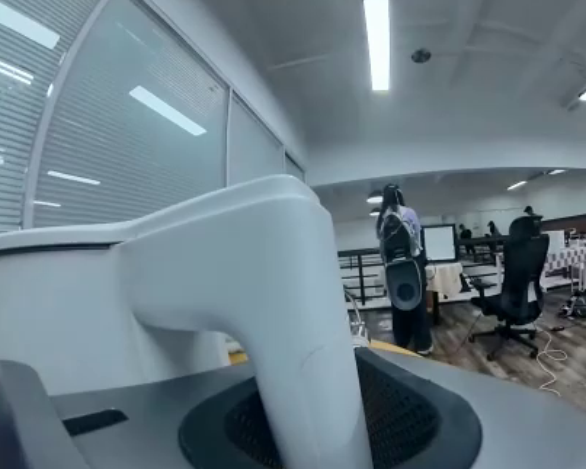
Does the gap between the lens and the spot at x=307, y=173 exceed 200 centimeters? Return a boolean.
True
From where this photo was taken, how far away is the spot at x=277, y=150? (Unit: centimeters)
242.8 centimeters.
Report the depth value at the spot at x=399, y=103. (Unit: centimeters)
311.3 centimeters.
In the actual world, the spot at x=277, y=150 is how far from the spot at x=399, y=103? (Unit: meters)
2.407 meters.
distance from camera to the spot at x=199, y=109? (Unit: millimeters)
1284 millimeters.
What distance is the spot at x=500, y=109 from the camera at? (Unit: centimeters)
249.2 centimeters.
